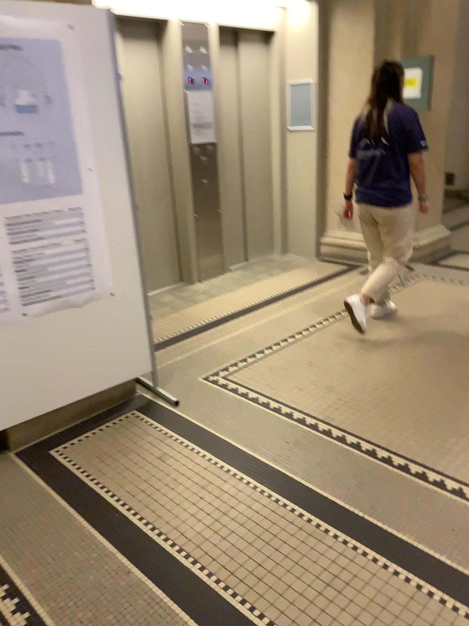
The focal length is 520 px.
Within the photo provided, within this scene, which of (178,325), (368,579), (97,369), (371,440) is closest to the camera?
(368,579)

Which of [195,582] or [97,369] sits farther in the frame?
[97,369]

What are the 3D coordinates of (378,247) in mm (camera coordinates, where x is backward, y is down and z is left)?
(-3652, -414, -1017)

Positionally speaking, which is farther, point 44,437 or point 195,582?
point 44,437

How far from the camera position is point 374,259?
3.73m

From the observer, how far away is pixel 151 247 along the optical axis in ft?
15.5

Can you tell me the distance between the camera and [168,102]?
439 cm

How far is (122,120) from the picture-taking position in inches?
98.7

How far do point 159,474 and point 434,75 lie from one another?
3.79 meters

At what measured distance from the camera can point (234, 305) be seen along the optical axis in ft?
14.3

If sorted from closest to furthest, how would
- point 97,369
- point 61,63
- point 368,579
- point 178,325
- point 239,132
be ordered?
point 368,579
point 61,63
point 97,369
point 178,325
point 239,132

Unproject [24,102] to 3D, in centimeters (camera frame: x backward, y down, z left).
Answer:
(-218, -85, 87)

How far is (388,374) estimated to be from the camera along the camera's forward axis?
3.06 m

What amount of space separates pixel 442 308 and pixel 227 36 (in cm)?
295

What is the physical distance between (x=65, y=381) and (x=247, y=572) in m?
1.32

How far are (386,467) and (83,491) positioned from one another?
1305 mm

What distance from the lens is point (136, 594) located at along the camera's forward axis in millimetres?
1711

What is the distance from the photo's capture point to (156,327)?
3939 mm

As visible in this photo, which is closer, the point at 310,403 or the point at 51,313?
the point at 51,313

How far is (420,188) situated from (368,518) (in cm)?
218

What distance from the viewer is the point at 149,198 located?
458 centimetres

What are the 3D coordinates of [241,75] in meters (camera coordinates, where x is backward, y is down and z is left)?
(-4.82, -2.13, -0.08)

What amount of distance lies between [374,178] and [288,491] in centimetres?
208
